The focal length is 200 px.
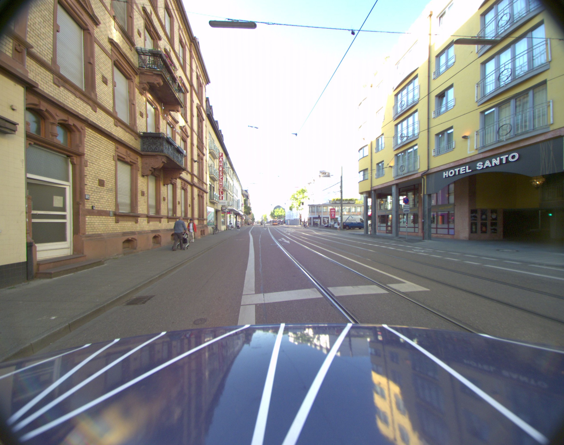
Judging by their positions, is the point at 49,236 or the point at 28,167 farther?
the point at 49,236

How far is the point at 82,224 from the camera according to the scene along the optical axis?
617cm

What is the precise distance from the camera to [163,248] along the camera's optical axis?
1117 centimetres

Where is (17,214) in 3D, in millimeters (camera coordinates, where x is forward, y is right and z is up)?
(4333, -5821, 222)

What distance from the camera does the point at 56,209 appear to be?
222 inches

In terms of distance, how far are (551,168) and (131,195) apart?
18.2 m

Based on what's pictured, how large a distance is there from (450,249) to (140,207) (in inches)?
649

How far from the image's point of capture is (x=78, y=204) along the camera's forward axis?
605 cm

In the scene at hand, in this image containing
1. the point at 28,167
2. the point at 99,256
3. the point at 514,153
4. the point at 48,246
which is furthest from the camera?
the point at 514,153

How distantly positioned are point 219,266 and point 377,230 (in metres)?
23.4

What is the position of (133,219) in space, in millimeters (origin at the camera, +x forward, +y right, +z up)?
(8634, -6502, 240)

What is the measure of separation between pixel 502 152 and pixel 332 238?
12536 millimetres

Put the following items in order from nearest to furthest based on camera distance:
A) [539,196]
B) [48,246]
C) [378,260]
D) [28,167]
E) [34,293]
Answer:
[34,293], [28,167], [48,246], [378,260], [539,196]

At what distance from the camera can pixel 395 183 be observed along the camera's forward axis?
1809 cm

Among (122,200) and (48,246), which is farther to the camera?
(122,200)

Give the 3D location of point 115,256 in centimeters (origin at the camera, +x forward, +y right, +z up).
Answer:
(747, -630, -120)

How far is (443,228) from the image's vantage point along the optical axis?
64.3 ft

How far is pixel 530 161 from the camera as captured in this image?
30.1ft

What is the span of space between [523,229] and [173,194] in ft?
113

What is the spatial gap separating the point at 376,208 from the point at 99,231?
22.4 metres

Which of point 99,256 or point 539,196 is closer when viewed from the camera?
point 99,256

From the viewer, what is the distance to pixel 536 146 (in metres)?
9.05

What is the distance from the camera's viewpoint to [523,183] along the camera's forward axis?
48.1 feet
